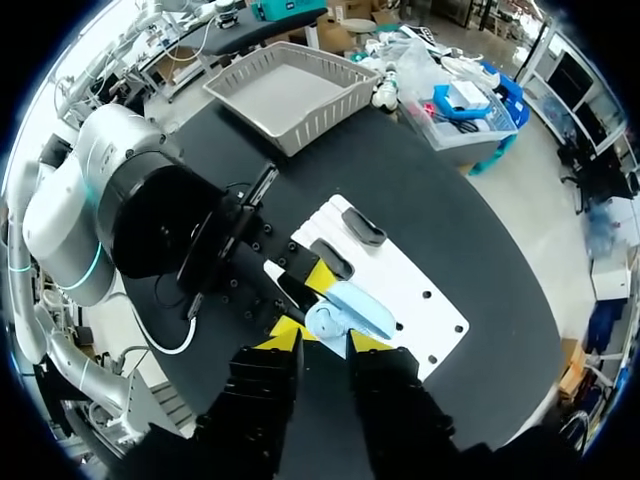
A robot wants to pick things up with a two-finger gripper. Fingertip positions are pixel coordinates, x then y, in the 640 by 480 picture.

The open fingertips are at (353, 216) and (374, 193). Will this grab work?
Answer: No

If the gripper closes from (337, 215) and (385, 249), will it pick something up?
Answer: Yes

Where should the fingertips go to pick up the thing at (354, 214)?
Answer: [[350, 243], [373, 218]]

